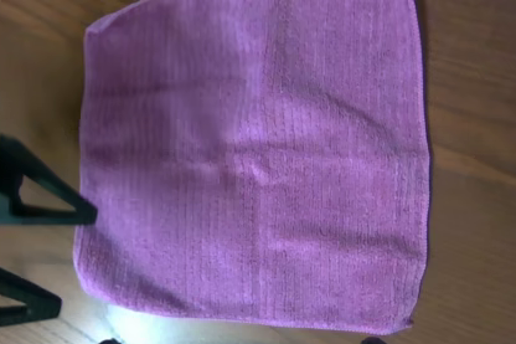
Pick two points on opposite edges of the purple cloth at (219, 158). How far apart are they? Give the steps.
True size ≈ 30.8 cm
Edge pixels: (82, 152), (428, 168)
Size in pixels = √((428 - 82)² + (168 - 152)²) = 346 px
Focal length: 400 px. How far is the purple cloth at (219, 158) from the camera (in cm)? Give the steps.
Depth = focal length · true size / size in pixels = 400 · 30.8 / 346 = 35.6 cm
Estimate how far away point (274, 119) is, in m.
0.345
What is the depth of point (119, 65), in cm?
37.5
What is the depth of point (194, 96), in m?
0.361
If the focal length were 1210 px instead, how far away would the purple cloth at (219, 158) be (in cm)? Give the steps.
Depth = focal length · true size / size in pixels = 1210 · 30.8 / 346 = 107.7 cm
